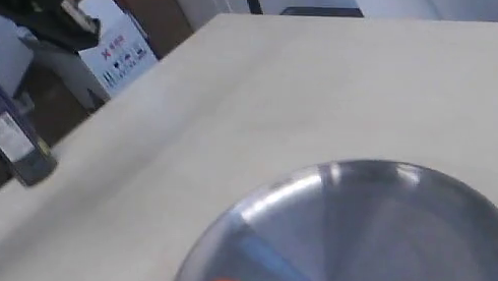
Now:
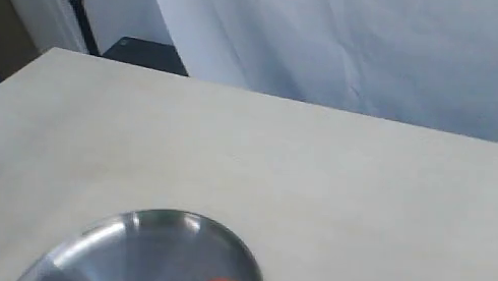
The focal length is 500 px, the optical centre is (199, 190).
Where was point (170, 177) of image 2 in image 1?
[370, 126]
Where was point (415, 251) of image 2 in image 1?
out of view
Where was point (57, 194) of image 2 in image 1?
[236, 154]
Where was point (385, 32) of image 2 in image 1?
out of view
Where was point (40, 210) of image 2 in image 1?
[218, 170]
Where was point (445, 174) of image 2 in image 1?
out of view
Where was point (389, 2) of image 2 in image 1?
out of view
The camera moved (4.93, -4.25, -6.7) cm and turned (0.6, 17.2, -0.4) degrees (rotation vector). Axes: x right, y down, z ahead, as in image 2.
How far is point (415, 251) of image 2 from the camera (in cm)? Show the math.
Match in image 1: out of view, so can't triangulate
Depth by eye ≈ 42.3 cm
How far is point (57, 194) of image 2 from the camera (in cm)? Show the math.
Match in image 1: (236, 154)
Lens distortion: small
With the camera's turn undone = (236, 154) rotated by (-0.6, -17.2, 0.4) degrees = (84, 158)
Disparity in y = 158 - 194 = -36 px
Pixels from centre = 158 - 190 = -32 px
Depth = (focal length · move down - pixels from centre · move ahead) / disparity = (500 · (-4.25) - (-32) · (-6.7)) / (-36) = (-2125 - 214.4) / (-36) = -2339.4 / (-36) = 65.0 cm
